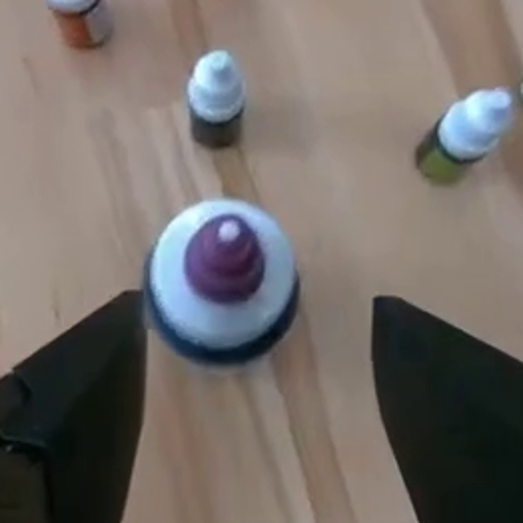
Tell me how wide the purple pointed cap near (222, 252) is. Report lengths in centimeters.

1.4

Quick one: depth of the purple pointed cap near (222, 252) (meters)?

0.109

